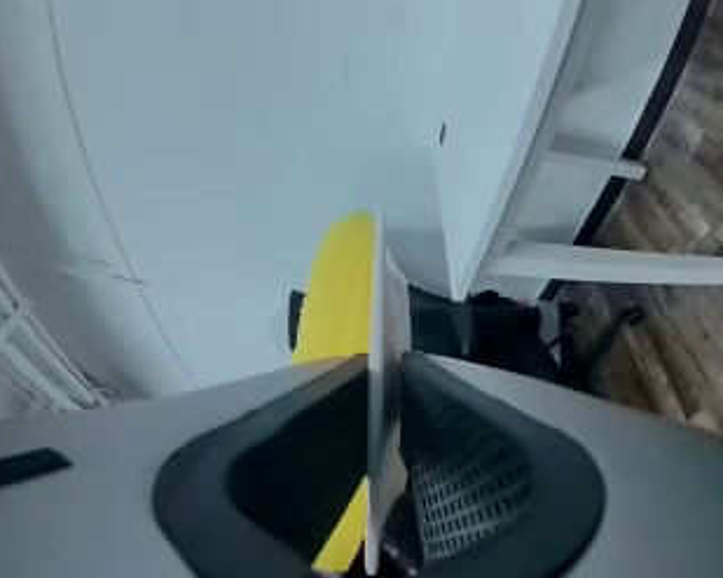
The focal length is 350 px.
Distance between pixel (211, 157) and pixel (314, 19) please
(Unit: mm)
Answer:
651
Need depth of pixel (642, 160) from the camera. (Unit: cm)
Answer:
102.5
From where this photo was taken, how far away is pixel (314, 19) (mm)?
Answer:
801
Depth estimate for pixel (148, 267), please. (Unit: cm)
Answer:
178.7
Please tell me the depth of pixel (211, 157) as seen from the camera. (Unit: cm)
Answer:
121.2
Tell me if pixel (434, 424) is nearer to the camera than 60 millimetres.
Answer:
No.
